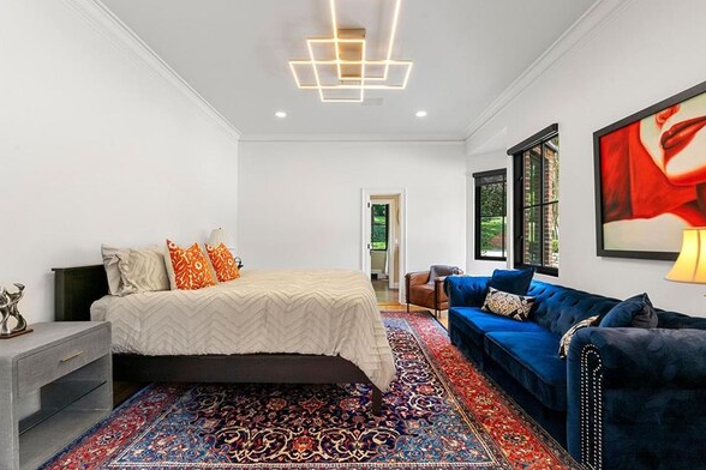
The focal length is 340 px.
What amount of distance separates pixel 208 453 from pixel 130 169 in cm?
248

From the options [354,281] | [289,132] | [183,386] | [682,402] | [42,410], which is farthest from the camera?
[289,132]

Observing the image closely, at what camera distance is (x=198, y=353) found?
2.29 meters

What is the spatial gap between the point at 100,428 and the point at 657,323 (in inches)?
128

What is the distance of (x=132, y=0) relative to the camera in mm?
2522

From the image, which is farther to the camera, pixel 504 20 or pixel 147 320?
pixel 504 20

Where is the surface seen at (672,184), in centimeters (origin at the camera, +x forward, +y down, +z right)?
(201, -30, 186)

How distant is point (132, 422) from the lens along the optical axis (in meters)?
2.16

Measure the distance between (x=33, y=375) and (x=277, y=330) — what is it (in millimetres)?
1231

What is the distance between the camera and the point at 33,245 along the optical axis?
7.09 ft

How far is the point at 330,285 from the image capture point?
112 inches

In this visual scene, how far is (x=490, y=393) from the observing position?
2550mm

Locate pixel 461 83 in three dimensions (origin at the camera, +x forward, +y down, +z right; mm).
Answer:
(3910, -1716, 1226)

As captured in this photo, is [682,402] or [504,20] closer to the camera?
[682,402]

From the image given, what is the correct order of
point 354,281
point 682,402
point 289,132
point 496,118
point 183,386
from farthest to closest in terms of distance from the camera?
point 289,132 → point 496,118 → point 354,281 → point 183,386 → point 682,402

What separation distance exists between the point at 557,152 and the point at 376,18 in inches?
83.4

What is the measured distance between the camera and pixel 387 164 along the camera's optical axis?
5.92 meters

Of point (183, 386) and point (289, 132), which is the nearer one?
point (183, 386)

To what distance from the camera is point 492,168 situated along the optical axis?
552 centimetres

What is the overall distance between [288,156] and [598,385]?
5.30m

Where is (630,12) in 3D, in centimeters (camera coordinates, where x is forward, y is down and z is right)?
(235, -150, 188)

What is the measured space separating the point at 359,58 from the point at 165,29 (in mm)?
1656

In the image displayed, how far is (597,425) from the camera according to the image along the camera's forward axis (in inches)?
59.5
